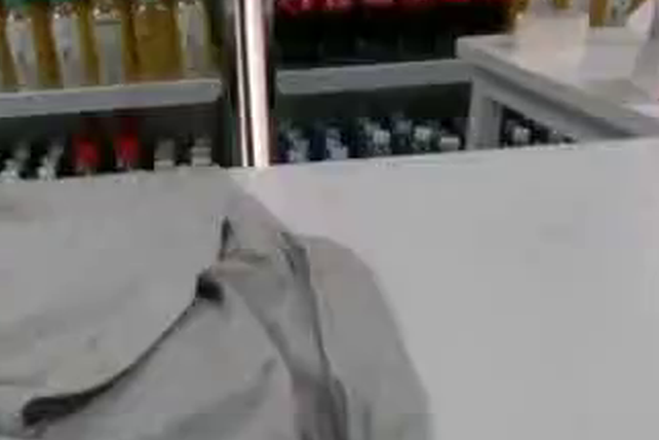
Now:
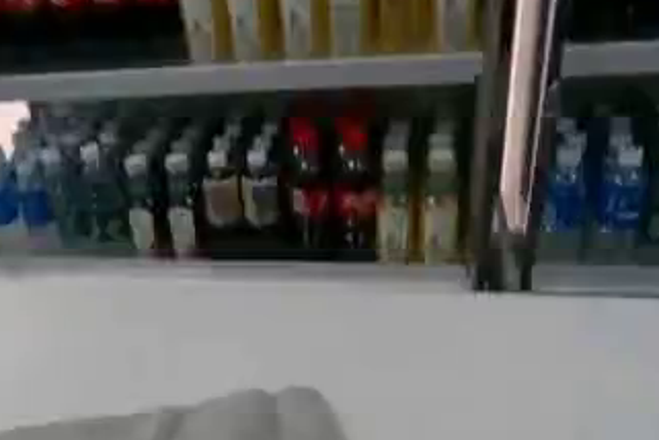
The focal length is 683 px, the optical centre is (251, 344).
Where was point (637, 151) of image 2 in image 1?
[344, 148]
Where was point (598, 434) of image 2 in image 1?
[269, 207]
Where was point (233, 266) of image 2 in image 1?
hidden
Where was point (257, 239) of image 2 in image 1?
hidden
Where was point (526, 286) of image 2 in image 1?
hidden
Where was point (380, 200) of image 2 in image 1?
hidden
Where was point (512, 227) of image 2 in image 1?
hidden
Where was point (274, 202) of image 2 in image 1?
hidden
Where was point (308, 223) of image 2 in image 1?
hidden
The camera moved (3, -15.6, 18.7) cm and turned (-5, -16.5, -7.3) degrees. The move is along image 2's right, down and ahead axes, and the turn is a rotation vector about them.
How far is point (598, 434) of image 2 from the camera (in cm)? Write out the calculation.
Same point in image 1: (269, 207)
Lens distortion: small
Without the rotation = (269, 207) rotated by (5, 16.5, 7.3) degrees = (499, 151)
Shift in y = 151 - 434 = -283 px
Pixels from centre = 151 - 344 = -193 px
Depth = (focal length × move down - pixels from centre × move ahead) / shift = (683 × (-15.6) - (-193) × 18.7) / (-283) = (-10654.8 - (-3609.1)) / (-283) = -7045.7 / (-283) = 24.9 cm
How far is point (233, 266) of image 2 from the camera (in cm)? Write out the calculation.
Same point in image 1: hidden, so can't triangulate
Depth ≈ 118.2 cm
